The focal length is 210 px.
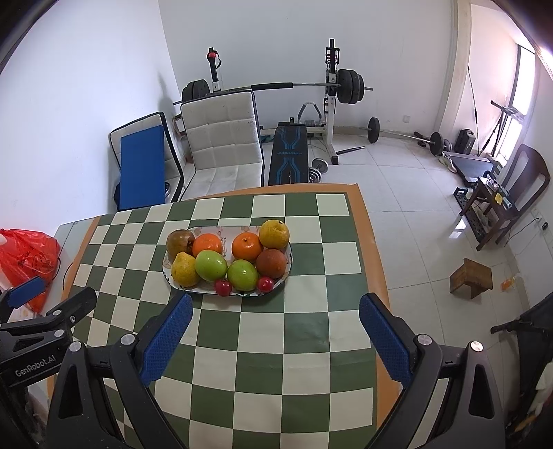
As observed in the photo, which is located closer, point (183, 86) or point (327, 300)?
point (327, 300)

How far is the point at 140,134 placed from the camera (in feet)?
2.930

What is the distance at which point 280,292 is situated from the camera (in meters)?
0.393

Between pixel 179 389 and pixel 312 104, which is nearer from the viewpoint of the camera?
pixel 179 389

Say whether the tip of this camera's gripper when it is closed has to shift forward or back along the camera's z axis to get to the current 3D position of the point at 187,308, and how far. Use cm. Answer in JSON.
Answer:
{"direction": "back", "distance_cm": 2.3}

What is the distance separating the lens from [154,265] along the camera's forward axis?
447mm

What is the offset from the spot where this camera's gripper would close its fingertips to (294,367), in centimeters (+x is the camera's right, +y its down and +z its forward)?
(3.2, 18.7, 17.8)

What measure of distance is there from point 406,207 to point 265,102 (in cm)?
162.2

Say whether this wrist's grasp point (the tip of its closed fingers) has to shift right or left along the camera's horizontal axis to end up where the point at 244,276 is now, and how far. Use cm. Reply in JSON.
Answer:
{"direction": "left", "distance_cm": 5.2}

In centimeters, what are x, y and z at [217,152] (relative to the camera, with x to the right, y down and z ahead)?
(-32.0, -45.4, 109.4)

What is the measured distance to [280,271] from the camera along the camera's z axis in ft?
1.216

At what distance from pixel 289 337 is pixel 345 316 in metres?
0.106

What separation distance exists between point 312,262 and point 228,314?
195mm

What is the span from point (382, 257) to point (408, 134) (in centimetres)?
188.3

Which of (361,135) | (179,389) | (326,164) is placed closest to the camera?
(179,389)

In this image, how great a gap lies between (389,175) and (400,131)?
941 millimetres

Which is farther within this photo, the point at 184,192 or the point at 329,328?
the point at 184,192

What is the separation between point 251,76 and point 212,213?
1.816 m

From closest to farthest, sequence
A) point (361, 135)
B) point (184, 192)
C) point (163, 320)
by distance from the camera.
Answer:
point (163, 320)
point (184, 192)
point (361, 135)

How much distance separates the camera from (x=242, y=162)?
1.134m

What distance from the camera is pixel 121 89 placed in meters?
0.888

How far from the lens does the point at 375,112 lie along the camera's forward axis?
6.203 feet

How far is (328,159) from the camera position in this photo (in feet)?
6.054

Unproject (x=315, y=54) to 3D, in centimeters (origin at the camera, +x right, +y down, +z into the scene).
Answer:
(37.0, -166.3, 141.3)

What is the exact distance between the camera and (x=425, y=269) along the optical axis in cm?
111.8

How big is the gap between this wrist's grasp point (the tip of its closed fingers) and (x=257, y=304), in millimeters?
271

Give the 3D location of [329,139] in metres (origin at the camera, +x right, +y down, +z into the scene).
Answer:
(0.535, -0.923, 1.883)
